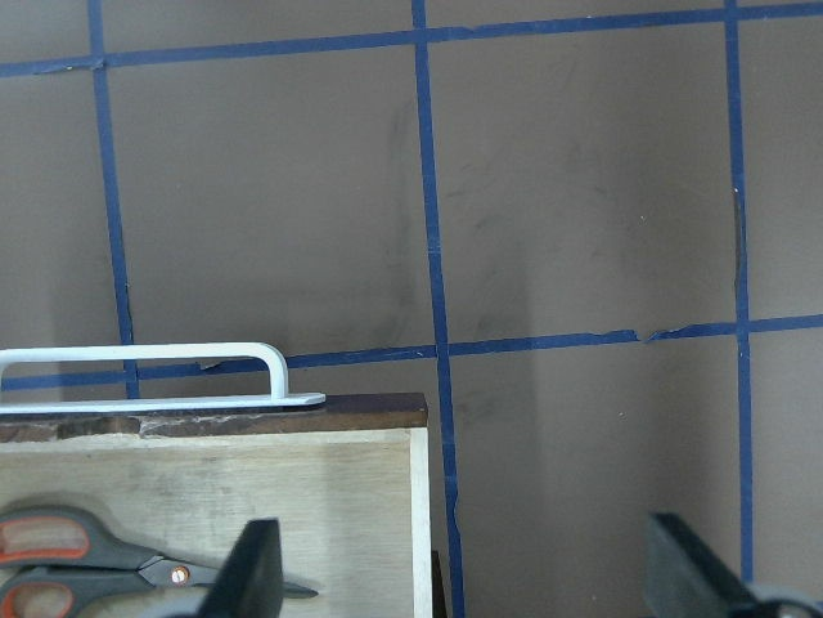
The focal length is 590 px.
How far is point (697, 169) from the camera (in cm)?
46.1
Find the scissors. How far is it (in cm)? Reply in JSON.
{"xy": [75, 563], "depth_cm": 34.4}
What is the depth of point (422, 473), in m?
0.308
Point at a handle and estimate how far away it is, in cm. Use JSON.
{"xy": [44, 534], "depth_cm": 34.3}
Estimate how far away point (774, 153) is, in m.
0.461
